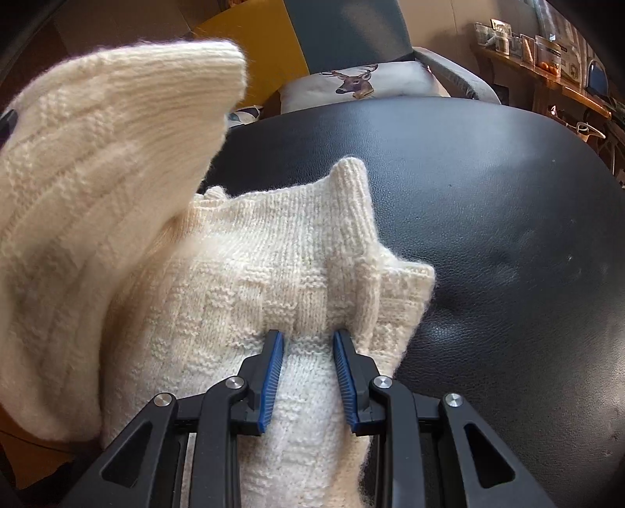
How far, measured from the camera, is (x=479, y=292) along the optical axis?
0.130m

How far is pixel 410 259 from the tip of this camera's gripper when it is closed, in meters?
0.088

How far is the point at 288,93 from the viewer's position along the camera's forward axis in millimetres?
560

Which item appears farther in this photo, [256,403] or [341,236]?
[341,236]

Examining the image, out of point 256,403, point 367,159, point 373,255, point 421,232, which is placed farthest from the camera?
point 367,159

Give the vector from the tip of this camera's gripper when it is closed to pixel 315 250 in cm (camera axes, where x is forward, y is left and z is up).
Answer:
(0.6, -0.2, 5.1)

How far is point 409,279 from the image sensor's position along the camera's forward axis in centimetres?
11.2

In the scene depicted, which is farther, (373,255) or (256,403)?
(373,255)

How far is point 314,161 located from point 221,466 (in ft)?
0.843

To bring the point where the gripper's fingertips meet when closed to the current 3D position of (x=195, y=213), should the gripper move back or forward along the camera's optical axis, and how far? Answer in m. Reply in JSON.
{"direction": "forward", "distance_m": 0.043}

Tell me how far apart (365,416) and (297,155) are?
26.2 cm

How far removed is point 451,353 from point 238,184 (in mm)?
260

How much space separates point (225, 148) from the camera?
1.054 ft

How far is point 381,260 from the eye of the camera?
116 millimetres

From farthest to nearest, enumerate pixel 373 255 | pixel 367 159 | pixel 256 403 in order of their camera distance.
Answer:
pixel 367 159 → pixel 373 255 → pixel 256 403

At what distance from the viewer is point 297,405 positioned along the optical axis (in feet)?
0.305

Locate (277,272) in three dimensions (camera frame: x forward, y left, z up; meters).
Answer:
(0.131, 0.017, 0.002)

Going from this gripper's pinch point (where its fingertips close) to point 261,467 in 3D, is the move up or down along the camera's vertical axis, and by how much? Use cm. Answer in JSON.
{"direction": "down", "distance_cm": 4.4}

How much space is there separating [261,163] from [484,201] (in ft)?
0.789

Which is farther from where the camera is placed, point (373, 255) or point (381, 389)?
point (373, 255)

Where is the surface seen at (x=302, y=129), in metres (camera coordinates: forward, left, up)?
(0.282, 0.008, 0.196)

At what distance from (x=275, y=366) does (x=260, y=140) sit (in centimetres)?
31.3

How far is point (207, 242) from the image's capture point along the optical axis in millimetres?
152

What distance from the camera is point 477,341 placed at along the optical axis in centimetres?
11.7

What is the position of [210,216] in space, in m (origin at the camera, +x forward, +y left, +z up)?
(0.172, 0.076, 0.046)

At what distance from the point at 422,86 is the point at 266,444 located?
0.705m

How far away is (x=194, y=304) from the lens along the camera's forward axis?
0.123 m
